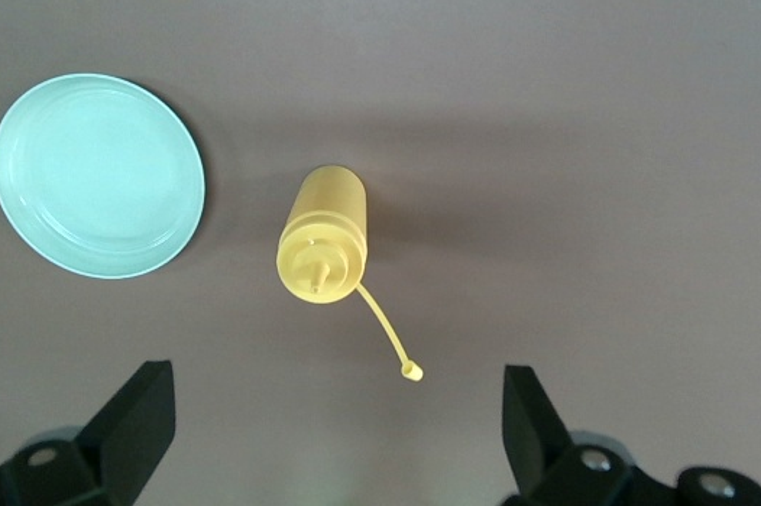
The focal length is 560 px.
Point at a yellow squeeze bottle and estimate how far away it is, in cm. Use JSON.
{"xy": [324, 236], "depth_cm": 38.9}
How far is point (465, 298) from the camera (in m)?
0.577
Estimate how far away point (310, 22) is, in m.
0.509
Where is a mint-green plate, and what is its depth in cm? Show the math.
Pixel: (96, 166)
Edges: (20, 97), (177, 254)
Size in the image = sqrt((177 - 20)^2 + (254 - 97)^2) = 222 px
Real size ≈ 20.0 cm
Depth = focal length * real size / size in the image = 560 * 20.0 / 222 = 50.5 cm
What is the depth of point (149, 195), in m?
0.544
